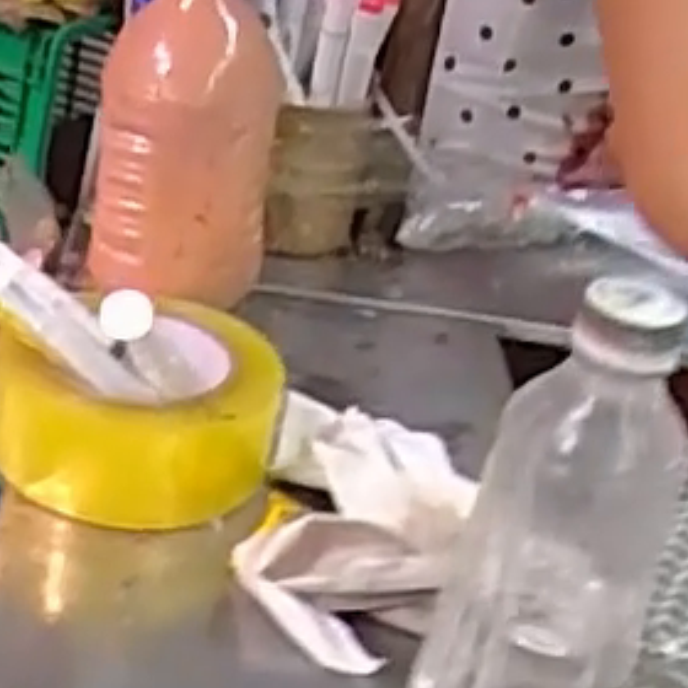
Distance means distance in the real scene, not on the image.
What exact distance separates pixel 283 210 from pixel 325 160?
1.60 inches

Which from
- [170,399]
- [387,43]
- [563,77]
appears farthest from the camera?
[563,77]

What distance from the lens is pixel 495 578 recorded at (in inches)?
19.04

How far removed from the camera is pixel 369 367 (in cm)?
74.9

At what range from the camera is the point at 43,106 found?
147.8 centimetres

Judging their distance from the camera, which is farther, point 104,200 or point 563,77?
point 563,77

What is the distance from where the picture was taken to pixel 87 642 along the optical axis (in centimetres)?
52.2

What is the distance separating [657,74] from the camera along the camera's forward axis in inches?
38.21

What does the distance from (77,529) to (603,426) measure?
24.1 cm

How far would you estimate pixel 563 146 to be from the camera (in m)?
1.02

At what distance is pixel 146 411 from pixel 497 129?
51.4 cm

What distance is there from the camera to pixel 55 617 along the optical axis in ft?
1.72

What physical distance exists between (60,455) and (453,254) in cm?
36.3

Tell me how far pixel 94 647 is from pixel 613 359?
0.741 feet

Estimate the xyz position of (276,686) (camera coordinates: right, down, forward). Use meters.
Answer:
(-0.025, 0.124, 0.518)

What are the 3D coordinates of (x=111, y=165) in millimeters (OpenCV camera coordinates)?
(-113, -87, 685)

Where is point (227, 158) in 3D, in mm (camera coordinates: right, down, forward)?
(-56, -89, 683)

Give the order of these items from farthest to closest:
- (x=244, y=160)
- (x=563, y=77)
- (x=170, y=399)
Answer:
(x=563, y=77) > (x=244, y=160) > (x=170, y=399)

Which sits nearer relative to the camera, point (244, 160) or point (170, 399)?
point (170, 399)

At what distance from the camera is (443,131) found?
1.03 meters

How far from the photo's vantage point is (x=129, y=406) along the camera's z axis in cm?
57.5

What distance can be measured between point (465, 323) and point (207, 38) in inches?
9.12

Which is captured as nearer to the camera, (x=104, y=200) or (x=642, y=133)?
(x=104, y=200)
